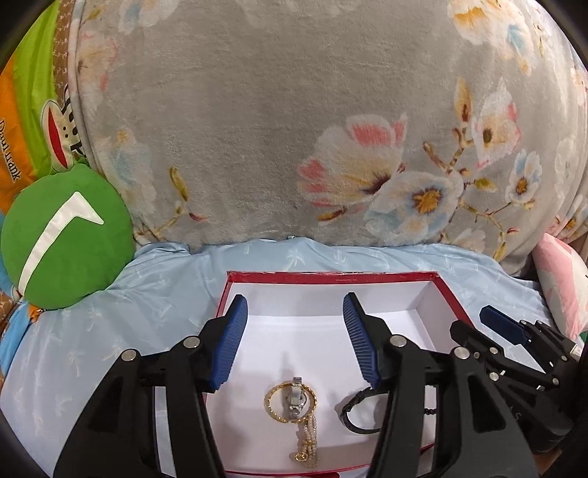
In camera coordinates, the point at [132, 252] has a depth of 426 millimetres.
The distance between the lens and the point at [312, 83] is 261 millimetres.
The 3D distance between the point at [312, 83] and the point at [219, 227] comes to 316 millimetres.
The straight-line distance between the point at [132, 252] and the point at [299, 348] is 422 millimetres.
The estimated depth of the point at [226, 189] from the camera is 383 millimetres.
The range from the camera to the point at [299, 348] is 297 millimetres.
Subtracting the depth of the point at [190, 67] from that of the point at [219, 227] gives 201 millimetres.
